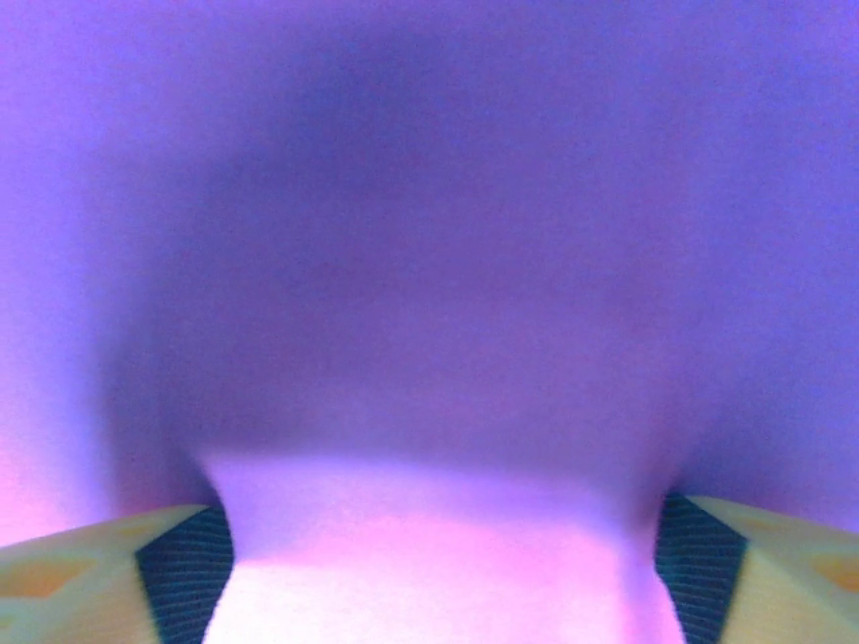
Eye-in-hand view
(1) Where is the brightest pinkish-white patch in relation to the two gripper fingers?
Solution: The brightest patch is between the two gripper fingers.
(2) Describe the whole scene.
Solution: A plain, blurry surface fills the view, shaded from deep purple and blue to bright pinkish white near the bottom. Two pale gripper fingers with dark ridged pads reach in from the lower corners. Nothing is clearly visible between them apart from the surface and its soft shadows.
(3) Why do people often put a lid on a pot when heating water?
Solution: A lid keeps heat in, so the water boils sooner.
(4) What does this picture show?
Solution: It shows an open gripper with dark ridged pads in front of a plain, purple-tinted surface with soft shadows.
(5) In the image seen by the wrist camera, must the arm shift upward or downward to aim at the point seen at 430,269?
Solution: up
